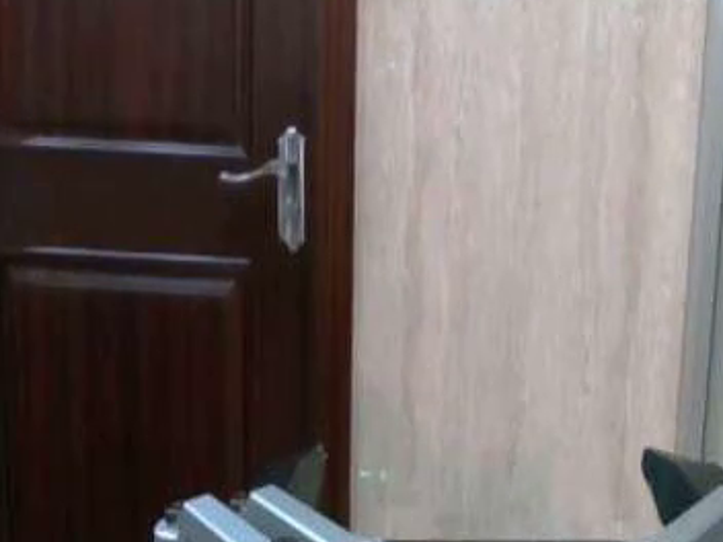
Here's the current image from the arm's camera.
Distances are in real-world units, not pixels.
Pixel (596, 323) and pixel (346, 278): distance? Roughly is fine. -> 37 centimetres
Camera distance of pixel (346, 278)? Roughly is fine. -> 97 centimetres
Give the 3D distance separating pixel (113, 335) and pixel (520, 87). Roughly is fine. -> 71 centimetres
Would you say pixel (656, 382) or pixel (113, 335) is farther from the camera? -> pixel (113, 335)
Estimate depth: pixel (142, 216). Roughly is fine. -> 111 centimetres
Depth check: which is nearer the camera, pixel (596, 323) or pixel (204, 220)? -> pixel (596, 323)
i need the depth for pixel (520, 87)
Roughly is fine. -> 92 centimetres
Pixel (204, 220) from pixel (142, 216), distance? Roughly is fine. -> 10 centimetres
